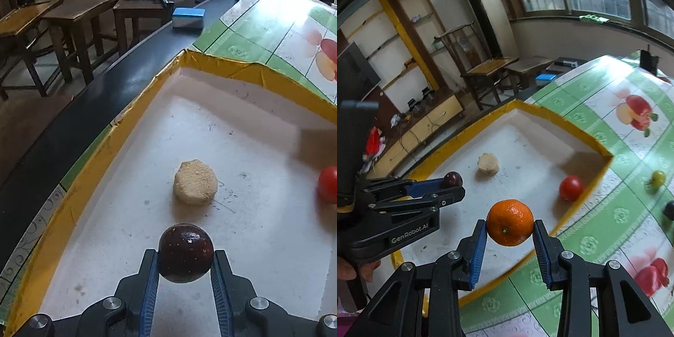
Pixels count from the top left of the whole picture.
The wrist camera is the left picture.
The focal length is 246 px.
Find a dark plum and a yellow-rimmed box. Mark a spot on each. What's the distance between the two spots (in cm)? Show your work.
Dark plum: pixel (186, 252), depth ≈ 11.0 cm
Yellow-rimmed box: pixel (91, 163), depth ≈ 13.2 cm
Offset across the image ≈ 7.0 cm
Depth offset = 13.2 - 11.0 = 2.2 cm
Straight-line distance = √(offset across the image² + depth offset²) = √(7.0² + 2.2²) = 7.3 cm
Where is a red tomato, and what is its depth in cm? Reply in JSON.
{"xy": [334, 184], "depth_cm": 17.1}
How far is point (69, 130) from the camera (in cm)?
19.3
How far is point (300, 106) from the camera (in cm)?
19.3
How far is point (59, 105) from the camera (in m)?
0.56
